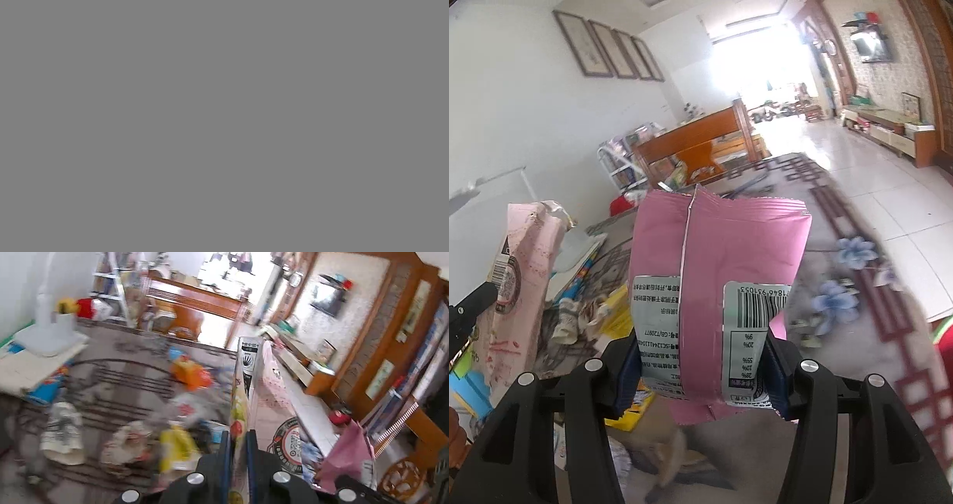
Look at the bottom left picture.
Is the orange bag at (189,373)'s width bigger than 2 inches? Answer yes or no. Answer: yes
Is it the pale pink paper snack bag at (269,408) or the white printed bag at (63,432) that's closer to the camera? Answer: pale pink paper snack bag
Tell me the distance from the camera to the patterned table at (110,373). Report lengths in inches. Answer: 16.9
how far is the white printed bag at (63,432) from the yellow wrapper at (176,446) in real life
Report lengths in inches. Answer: 6.8
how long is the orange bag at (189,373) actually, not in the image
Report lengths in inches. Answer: 3.9
